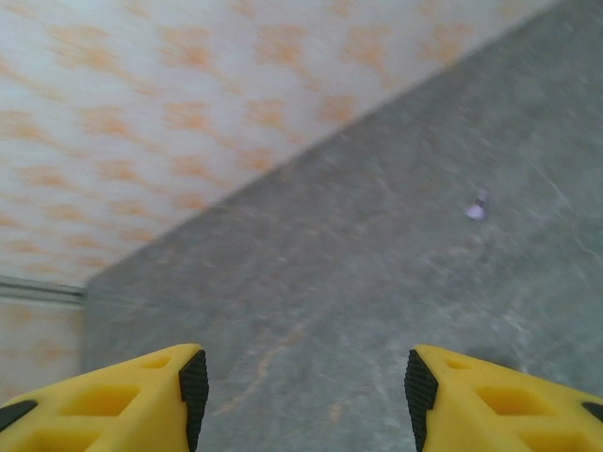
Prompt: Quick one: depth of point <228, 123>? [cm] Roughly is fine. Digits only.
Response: 47

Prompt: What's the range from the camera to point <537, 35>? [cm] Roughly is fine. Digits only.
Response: 40

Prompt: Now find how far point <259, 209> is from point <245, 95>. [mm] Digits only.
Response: 178

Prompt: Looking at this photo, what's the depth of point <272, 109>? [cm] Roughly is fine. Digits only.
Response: 46

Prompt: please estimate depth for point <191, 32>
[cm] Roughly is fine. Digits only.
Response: 35

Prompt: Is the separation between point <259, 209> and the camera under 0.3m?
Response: no

